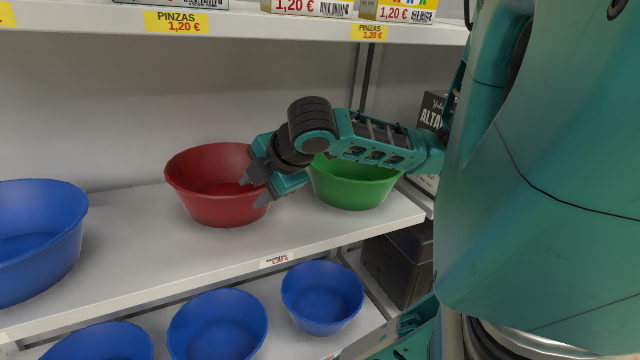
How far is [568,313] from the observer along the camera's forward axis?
0.526 feet

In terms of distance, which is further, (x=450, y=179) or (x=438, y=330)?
(x=438, y=330)

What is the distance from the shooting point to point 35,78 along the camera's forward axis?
634mm

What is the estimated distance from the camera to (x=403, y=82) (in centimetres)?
106.5

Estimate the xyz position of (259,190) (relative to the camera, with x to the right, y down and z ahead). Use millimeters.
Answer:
(-120, 21, 653)

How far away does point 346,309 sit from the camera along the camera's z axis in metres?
1.08

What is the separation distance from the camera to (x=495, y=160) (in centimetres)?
14.5

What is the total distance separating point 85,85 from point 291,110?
51.9 centimetres

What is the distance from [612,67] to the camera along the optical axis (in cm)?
7.5

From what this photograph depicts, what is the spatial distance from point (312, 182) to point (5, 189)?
1.974 ft

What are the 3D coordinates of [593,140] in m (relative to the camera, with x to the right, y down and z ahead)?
(0.068, -0.010, 0.082)

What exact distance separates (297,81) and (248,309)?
67.4cm

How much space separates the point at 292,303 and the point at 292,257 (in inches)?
18.78

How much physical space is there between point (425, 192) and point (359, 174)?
0.19m

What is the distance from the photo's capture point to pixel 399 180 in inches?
37.82

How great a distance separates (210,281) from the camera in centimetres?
60.0

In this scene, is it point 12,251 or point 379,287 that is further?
point 379,287

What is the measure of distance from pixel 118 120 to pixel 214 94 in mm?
217

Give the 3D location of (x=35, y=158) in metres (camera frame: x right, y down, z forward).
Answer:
(-0.599, -0.045, 0.696)

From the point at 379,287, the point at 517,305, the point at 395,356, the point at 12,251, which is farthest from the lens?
the point at 379,287

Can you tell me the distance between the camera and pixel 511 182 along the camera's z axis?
0.12 m

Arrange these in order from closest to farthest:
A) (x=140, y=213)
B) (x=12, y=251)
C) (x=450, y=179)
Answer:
(x=450, y=179), (x=12, y=251), (x=140, y=213)
